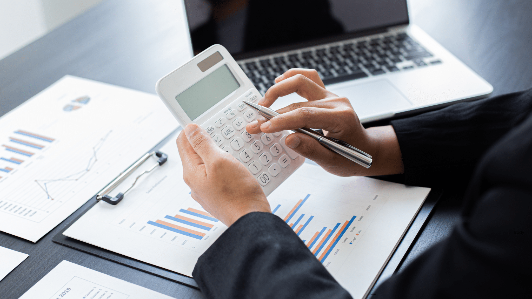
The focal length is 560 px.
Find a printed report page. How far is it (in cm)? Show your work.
Location: (300, 201)
Edges: (74, 223), (412, 220)
Size in the image = √((412 - 74)² + (223 - 220)²) = 338 px
Actual size ≈ 29.7 cm
Distance from the camera = focal length × actual size / size in the image = 560 × 29.7 / 338 = 49.2 cm
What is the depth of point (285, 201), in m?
0.511
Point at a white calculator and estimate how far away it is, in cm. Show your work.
Location: (227, 114)
Edges: (183, 65), (286, 177)
Size in the image = √((286 - 183)² + (177 - 65)²) = 152 px
Actual size ≈ 13.8 cm
Distance from the camera = focal length × actual size / size in the image = 560 × 13.8 / 152 = 50.8 cm
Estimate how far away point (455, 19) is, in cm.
77.9
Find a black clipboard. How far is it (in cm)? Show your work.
Location: (192, 283)
Edges: (54, 240), (418, 235)
Size in the image = √((418 - 54)² + (240 - 235)²) = 364 px
Actual size ≈ 30.5 cm
Distance from the camera = focal length × actual size / size in the image = 560 × 30.5 / 364 = 46.9 cm
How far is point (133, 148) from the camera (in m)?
0.602
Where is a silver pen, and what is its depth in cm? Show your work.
Location: (322, 139)
Edges: (242, 100), (372, 162)
Size in the image = √((372 - 242)² + (162 - 100)²) = 144 px
Actual size ≈ 12.4 cm
Distance from the camera = focal length × actual size / size in the image = 560 × 12.4 / 144 = 48.2 cm
